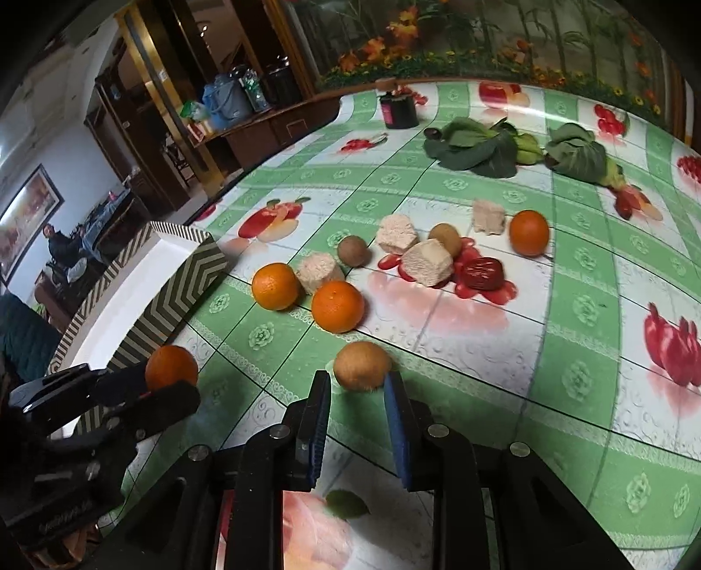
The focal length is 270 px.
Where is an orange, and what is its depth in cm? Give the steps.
Location: (337, 301)
Edges: (318, 288), (355, 325)
Apparent size = sqrt((355 - 318)^2 + (325 - 288)^2) = 52 px
Actual size ≈ 3.1 cm
Depth = focal length * actual size / apparent size = 270 * 3.1 / 52 = 16.1 cm
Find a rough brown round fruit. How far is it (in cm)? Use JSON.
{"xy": [446, 234], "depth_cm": 16.1}
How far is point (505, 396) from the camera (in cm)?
11.6
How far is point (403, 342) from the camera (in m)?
0.15
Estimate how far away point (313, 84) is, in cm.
101.8
